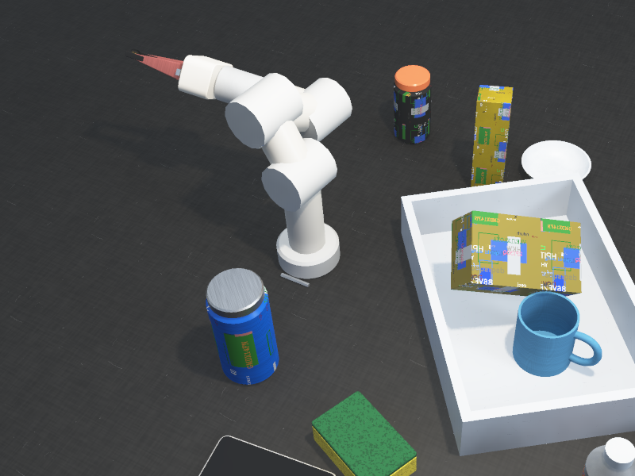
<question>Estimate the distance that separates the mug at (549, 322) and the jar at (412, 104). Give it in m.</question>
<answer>~0.43 m</answer>
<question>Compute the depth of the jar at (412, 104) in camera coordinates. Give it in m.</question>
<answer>I'd estimate 1.38 m.</answer>
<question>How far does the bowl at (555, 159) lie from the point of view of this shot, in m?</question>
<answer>Roughly 1.38 m from the viewpoint.</answer>
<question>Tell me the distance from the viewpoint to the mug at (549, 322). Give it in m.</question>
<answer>The mug at (549, 322) sits about 1.13 m away.</answer>
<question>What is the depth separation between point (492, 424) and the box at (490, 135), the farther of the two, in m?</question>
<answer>Around 0.27 m deeper.</answer>
